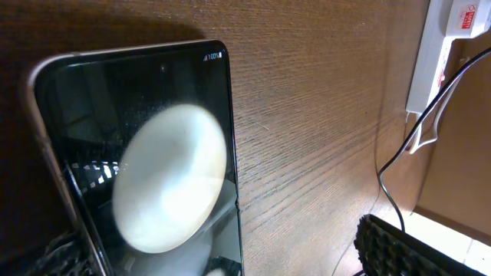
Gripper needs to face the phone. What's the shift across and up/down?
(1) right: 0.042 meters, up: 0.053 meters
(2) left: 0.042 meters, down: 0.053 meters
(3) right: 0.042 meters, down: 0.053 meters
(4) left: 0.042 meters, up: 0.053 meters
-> (4) left: 0.042 meters, up: 0.053 meters
